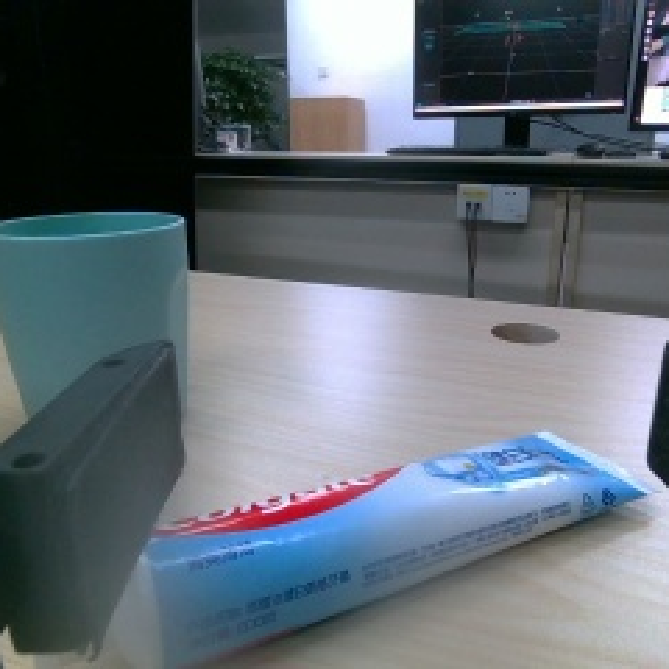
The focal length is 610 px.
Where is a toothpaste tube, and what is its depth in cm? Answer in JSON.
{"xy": [252, 570], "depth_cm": 15.8}
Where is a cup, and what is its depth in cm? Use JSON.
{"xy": [87, 271], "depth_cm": 23.8}
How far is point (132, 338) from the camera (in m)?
0.256
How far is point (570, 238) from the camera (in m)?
1.405
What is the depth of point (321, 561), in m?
0.167
